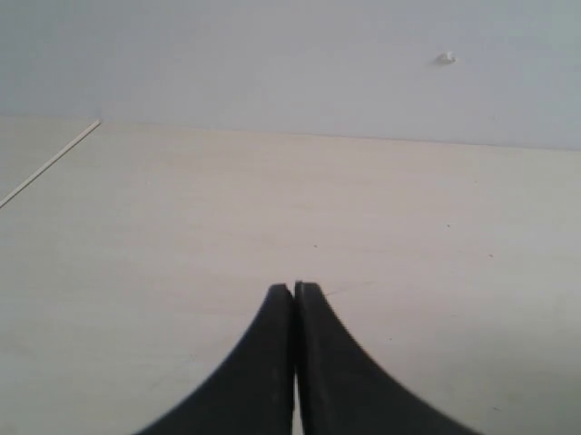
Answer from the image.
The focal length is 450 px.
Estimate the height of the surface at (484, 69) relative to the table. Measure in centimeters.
11.0

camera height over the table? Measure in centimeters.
27.7

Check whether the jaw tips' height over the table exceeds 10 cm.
Yep.

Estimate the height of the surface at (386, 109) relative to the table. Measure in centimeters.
4.5

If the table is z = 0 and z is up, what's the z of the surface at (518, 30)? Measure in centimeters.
16.1

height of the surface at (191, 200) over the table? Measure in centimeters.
0.0

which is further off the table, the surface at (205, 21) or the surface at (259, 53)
surface at (205, 21)

